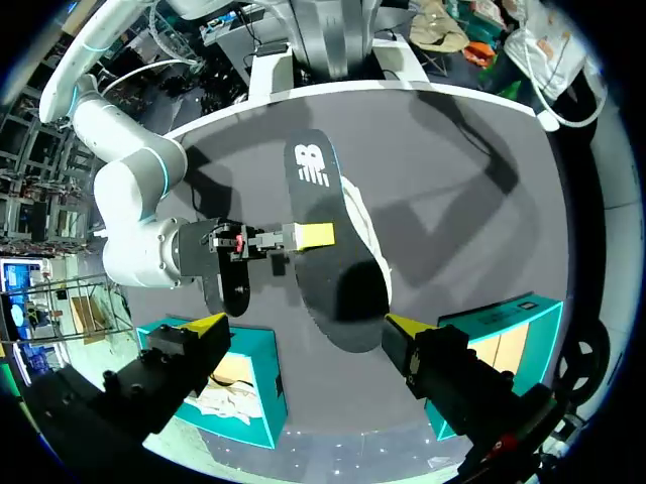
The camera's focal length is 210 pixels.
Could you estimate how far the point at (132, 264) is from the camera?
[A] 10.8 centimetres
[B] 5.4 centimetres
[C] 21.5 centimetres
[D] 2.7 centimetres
C
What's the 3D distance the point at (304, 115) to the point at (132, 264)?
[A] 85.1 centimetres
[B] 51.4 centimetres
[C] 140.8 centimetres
B
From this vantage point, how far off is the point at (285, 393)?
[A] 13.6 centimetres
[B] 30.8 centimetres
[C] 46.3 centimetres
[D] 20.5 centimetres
C
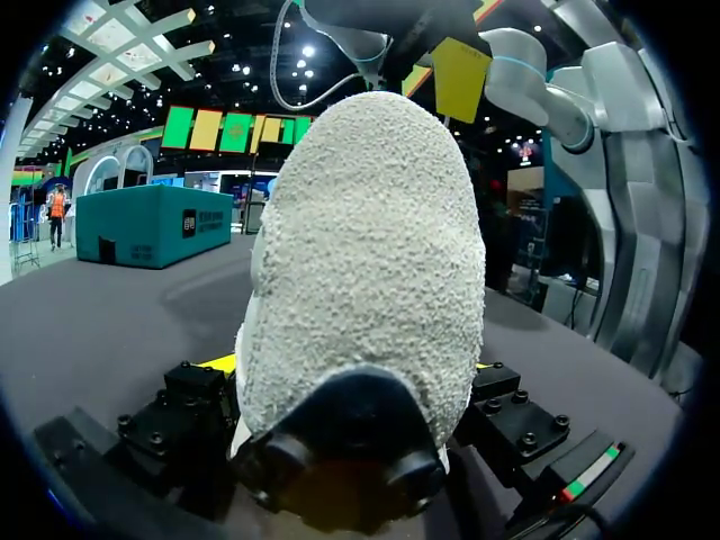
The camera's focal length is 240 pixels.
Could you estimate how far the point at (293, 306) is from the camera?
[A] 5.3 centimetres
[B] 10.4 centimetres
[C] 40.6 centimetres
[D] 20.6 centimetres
A
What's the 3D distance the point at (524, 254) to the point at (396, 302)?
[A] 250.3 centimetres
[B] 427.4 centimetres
A
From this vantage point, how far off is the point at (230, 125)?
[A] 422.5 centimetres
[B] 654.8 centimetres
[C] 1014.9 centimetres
A
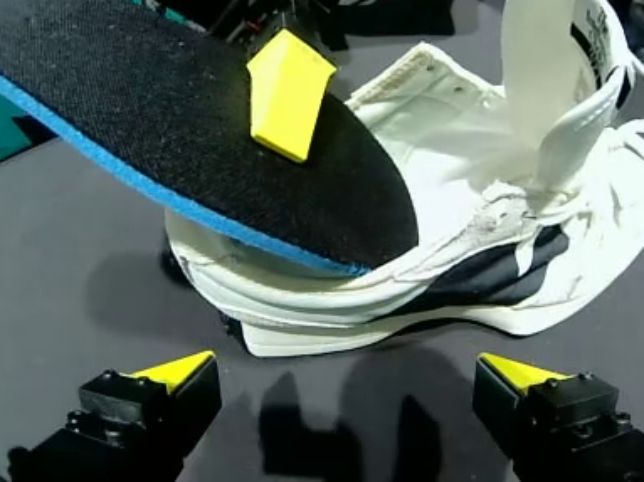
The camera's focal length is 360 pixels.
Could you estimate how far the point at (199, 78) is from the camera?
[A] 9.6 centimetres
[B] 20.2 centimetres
A
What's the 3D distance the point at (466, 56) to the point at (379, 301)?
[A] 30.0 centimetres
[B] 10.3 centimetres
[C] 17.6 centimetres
A
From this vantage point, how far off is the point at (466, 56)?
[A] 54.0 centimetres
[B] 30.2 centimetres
B
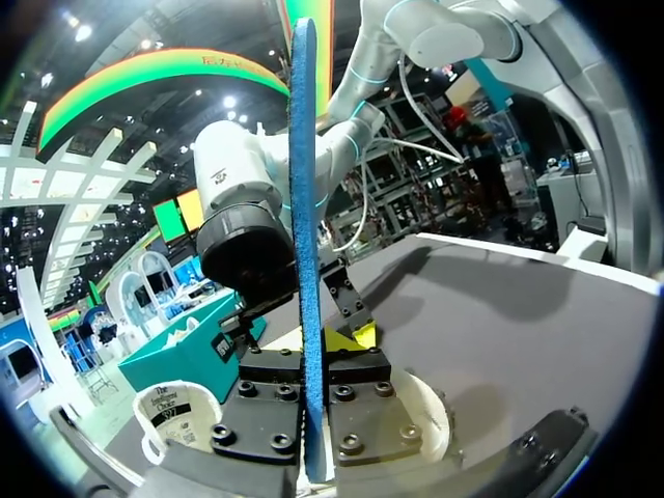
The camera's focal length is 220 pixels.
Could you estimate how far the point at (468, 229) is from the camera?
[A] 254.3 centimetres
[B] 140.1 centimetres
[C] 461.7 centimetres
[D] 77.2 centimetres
A
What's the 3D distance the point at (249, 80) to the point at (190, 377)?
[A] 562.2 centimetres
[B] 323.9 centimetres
A
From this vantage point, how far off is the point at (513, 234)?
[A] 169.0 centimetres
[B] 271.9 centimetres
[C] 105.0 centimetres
A
